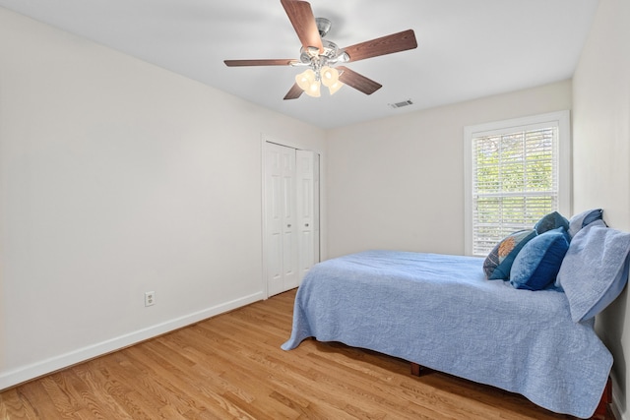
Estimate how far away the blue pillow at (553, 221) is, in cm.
208.8
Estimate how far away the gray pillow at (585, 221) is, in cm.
192.3
